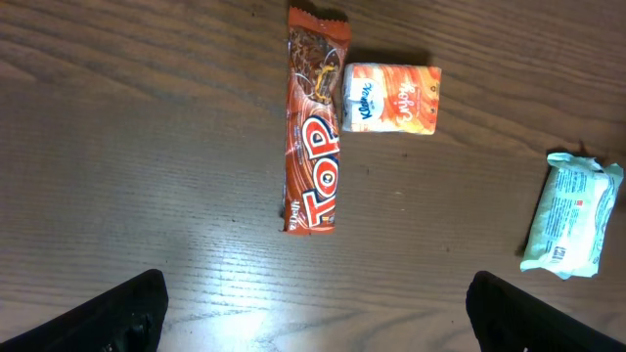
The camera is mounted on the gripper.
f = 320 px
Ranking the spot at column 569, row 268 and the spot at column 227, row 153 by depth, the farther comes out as the spot at column 569, row 268.
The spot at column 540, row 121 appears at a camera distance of 31 centimeters.
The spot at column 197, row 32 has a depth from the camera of 23 centimeters.
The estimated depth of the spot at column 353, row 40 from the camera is 26 centimeters.
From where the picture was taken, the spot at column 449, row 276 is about 33 centimeters away.
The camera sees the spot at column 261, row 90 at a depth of 25 centimeters.
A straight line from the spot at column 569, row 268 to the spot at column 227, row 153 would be 36 centimeters long.
